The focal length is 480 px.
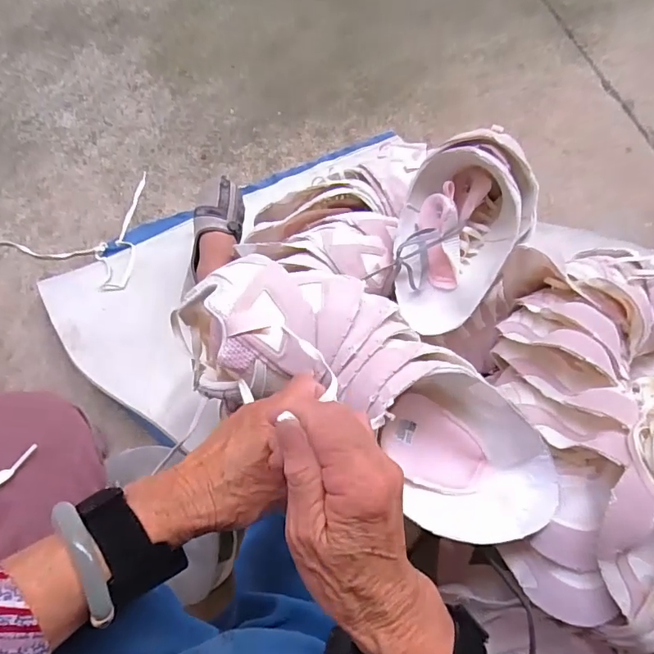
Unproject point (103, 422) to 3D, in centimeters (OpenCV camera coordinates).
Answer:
(-35.3, 15.1, 75.2)

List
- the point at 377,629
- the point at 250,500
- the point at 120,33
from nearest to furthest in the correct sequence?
the point at 377,629
the point at 250,500
the point at 120,33

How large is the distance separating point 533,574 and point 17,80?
133.8 cm

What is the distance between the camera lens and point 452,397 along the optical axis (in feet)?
1.615

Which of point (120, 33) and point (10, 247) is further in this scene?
point (120, 33)

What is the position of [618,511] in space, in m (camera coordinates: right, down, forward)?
(0.262, 0.166, 0.428)

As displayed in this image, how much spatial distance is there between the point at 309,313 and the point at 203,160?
69.8cm

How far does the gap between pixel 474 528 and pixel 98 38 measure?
1306mm

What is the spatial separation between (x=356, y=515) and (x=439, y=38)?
1233 mm

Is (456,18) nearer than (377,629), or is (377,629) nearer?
(377,629)

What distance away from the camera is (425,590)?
10.16 inches

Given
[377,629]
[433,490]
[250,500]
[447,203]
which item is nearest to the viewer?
[377,629]

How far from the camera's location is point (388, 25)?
1.125 m

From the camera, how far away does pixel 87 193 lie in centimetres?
94.0

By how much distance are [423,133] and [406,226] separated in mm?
465

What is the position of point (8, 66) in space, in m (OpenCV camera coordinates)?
(-0.723, -0.591, 1.081)

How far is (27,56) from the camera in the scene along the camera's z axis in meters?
1.103

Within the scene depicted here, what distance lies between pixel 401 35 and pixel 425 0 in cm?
13.4

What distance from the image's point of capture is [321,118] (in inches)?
40.28

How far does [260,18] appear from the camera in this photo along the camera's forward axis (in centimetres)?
113.5

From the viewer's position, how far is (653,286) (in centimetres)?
63.5

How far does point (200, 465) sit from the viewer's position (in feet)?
0.915

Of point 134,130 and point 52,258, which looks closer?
point 52,258
